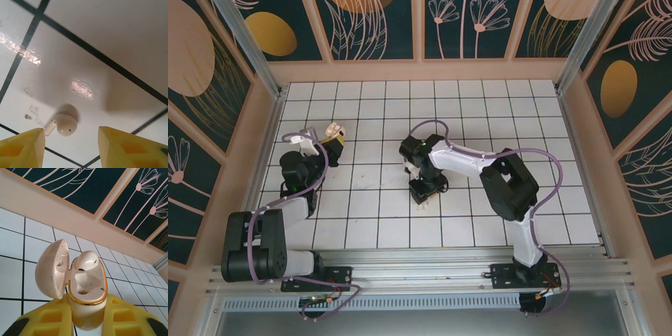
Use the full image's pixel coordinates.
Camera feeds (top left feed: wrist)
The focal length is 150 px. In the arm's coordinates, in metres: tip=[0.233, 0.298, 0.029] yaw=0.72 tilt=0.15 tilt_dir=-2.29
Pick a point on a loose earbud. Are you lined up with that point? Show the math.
Loose earbud: at (67, 124)
Spot straight below the gripper: (73, 119)
Error right in the image ≈ -0.004 m
Error up in the image ≈ -0.003 m
Image right, in the arm's axes = (cos(yaw), sin(yaw)) = (cos(0.72), sin(0.72)) = (0.752, 0.659)
Image up, in the arm's axes = (-sin(yaw), cos(yaw)) = (-0.659, 0.752)
Move = error right × image right + error up × image up = -0.004 × (0.752, 0.659) + (-0.003) × (-0.659, 0.752) = (-0.001, -0.005) m
New position = tip + move = (0.233, 0.298) + (-0.001, -0.005) = (0.232, 0.293) m
Distance to move = √((-0.001)² + (-0.005)²) = 0.005 m
Lined up (within 0.02 m)? 0.005 < 0.02, so yes
